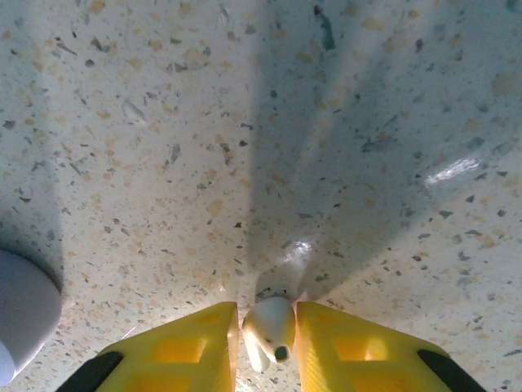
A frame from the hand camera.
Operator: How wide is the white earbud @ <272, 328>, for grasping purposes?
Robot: About 0.6 in.
